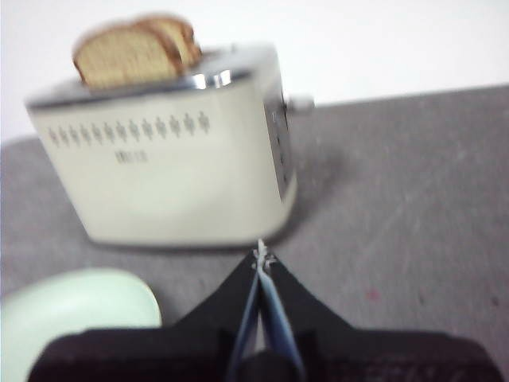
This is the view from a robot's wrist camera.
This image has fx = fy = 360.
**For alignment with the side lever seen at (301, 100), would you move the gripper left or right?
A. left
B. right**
B

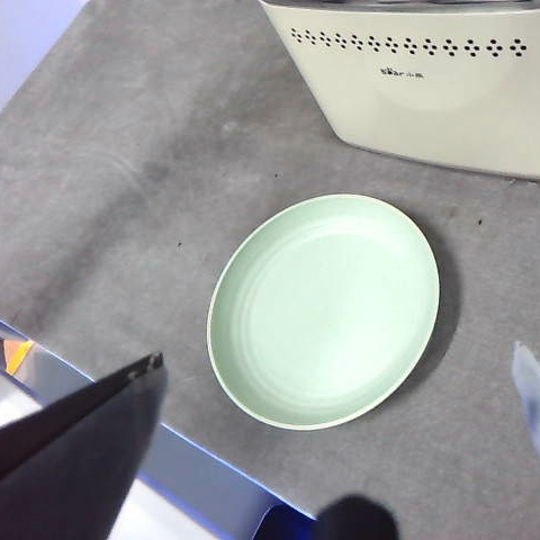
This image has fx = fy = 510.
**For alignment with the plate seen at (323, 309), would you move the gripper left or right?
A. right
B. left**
B

